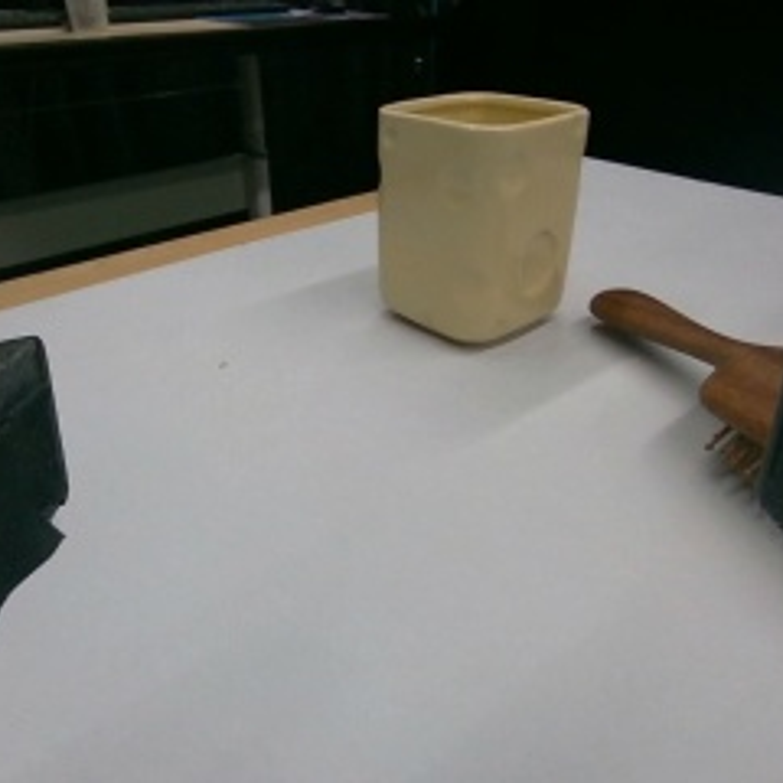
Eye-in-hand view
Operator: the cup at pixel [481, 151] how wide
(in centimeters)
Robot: 9.6 cm.
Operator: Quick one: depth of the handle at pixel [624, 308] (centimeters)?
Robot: 35.2 cm.
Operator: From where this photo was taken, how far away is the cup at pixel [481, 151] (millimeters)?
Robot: 307 mm.
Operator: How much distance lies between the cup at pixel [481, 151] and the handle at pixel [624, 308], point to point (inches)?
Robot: 4.4 in.
